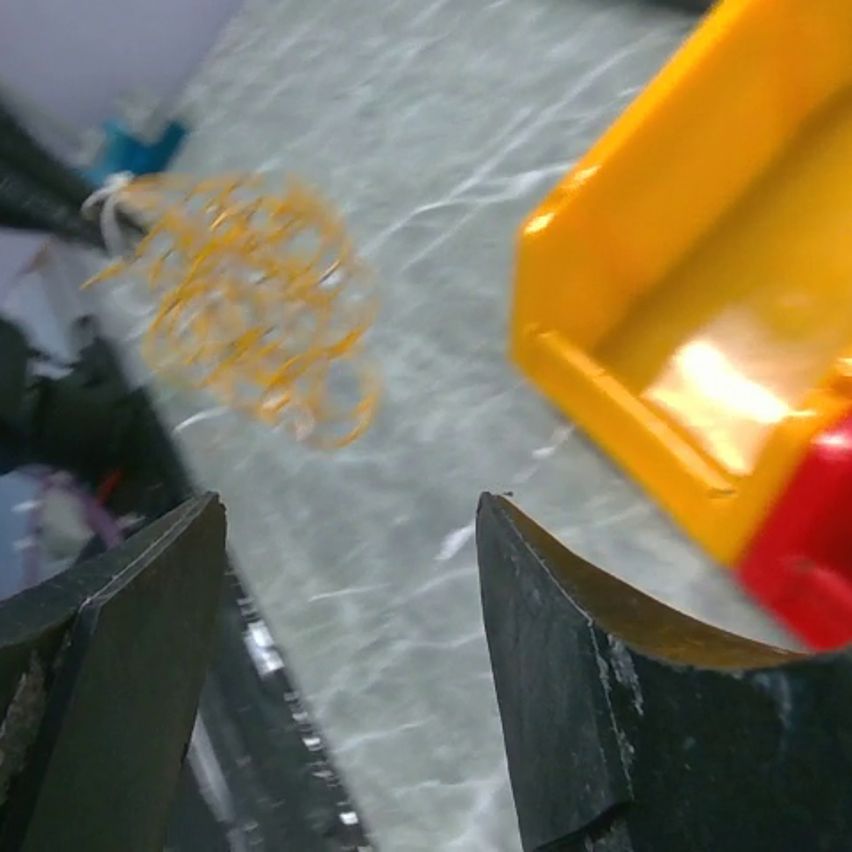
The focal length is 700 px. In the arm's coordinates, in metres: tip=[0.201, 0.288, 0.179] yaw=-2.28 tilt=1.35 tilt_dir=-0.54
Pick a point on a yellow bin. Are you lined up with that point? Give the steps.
Yellow bin: pixel (723, 274)
Going straight down, the gripper lands at: (614, 607)
Offset right in the picture: about 0.065 m
Offset up in the picture: about 0.124 m
Picture right, in the arm's axes = (cos(yaw), sin(yaw)) = (cos(-2.28), sin(-2.28)) = (-0.651, -0.759)
Picture up, in the arm's axes = (-sin(yaw), cos(yaw)) = (0.759, -0.651)
Move = offset right * picture right + offset up * picture up = 0.065 * (-0.651, -0.759) + 0.124 * (0.759, -0.651) = (0.052, -0.130) m
New position = tip + move = (0.201, 0.288) + (0.052, -0.130) = (0.253, 0.158) m
Distance to move = sqrt(0.052^2 + (-0.130)^2) = 0.140 m
Lined up (within 0.02 m)? 0.140 >= 0.02, so no
